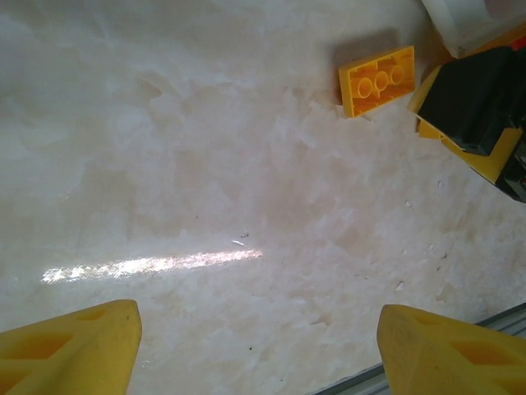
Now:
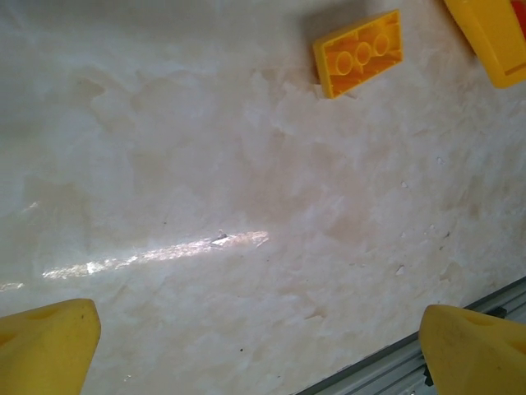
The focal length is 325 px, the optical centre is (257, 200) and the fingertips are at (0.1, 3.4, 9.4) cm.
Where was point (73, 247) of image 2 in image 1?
[116, 230]
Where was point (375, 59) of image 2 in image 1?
[391, 87]
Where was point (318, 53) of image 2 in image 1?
[343, 78]
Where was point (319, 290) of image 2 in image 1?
[325, 297]
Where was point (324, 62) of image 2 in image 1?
[348, 86]
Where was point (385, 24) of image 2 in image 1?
[401, 57]
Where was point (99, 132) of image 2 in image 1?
[153, 130]
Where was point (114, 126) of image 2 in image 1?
[166, 125]
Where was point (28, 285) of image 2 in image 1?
[74, 268]
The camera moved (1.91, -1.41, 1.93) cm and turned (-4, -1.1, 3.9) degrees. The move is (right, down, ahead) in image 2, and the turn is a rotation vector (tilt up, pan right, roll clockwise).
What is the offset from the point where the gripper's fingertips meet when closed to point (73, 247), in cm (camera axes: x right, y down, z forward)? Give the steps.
Match in image 1: (116, 230)
Lens distortion: small
Corrected for the turn = (116, 230) rotated by (4, 1.1, -3.9) degrees = (126, 216)
Disparity in x = 126 − 73 = 53 px
Pixels from centre = 126 − 257 = -131 px
Depth = (focal length × move right − pixels from centre × move ahead) ÷ disparity = (325 × 1.91 − (-131) × 1.93) ÷ 53 = (620.75 − (-252.83)) ÷ 53 = 873.58 ÷ 53 = 16.5 cm
Right of the camera ≈ -9.5 cm
Down from the camera ≈ 2.4 cm
From the fingertips = (right, down, depth) − fingertips = (-9.5, 2.4, 16.5) − (0.1, 3.4, 9.4) = (-9.6, -1.0, 7.1) cm
If I closed now, would that point be between the fingertips? no
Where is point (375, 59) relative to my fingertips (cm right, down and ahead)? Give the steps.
Match in image 1: (391, 87)
Lens distortion: small
Corrected for the turn = (391, 87) rotated by (4, 1.1, -3.9) degrees = (393, 50)
Disparity in x = 393 − 375 = 18 px
Pixels from centre = 393 − 257 = 136 px
Depth = (focal length × move right − pixels from centre × move ahead) ÷ disparity = (325 × 1.91 − 136 × 1.93) ÷ 18 = (620.75 − 262.48) ÷ 18 = 358.27 ÷ 18 = 19.9 cm
Right of the camera = (x − centre x) × depth ÷ focal length = (375 − 257) × 19.9 ÷ 325 = 7.2 cm
Down from the camera = (y − centre y) × depth ÷ focal length = (59 − 200) × 19.9 ÷ 325 = -8.6 cm
From the fingertips = (right, down, depth) − fingertips = (7.2, -8.6, 19.9) − (0.1, 3.4, 9.4) = (7.1, -12.0, 10.5) cm
If I closed now, would that point be between the fingertips? no
